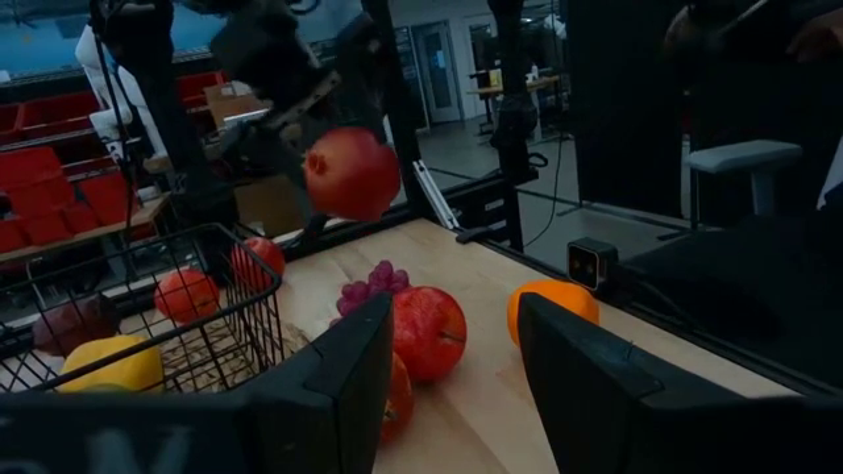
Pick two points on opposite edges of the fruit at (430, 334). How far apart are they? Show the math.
Real size ≈ 8.0 cm
Opposite edges: (429, 287), (431, 380)
Size in pixels = √((431 − 429)² + (380 − 287)²) = 93 px
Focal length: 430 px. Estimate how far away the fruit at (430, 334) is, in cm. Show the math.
Distance from the camera = focal length × real size / size in pixels = 430 × 8.0 / 93 = 37.0 cm
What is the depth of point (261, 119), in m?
0.402
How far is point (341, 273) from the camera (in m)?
0.670
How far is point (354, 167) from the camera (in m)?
0.362
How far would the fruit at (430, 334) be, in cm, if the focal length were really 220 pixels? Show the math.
Distance from the camera = focal length × real size / size in pixels = 220 × 8.0 / 93 = 18.9 cm
